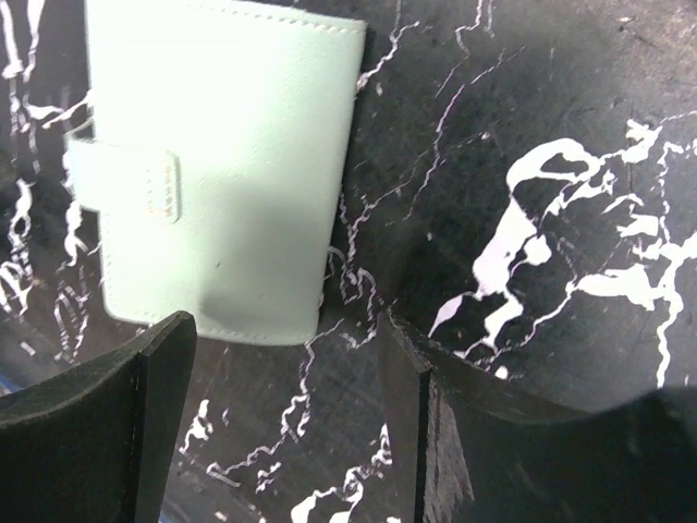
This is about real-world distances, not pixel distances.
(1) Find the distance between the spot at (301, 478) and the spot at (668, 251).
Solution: 167 millimetres
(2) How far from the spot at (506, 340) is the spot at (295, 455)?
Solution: 110 millimetres
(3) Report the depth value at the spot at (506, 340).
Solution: 153 millimetres
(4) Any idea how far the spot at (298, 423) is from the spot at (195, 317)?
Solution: 72 millimetres
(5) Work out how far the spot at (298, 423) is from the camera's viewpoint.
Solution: 199 millimetres
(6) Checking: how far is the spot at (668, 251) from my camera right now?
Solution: 129 millimetres
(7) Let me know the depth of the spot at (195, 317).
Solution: 159 millimetres
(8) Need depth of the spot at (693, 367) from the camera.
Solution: 137 millimetres
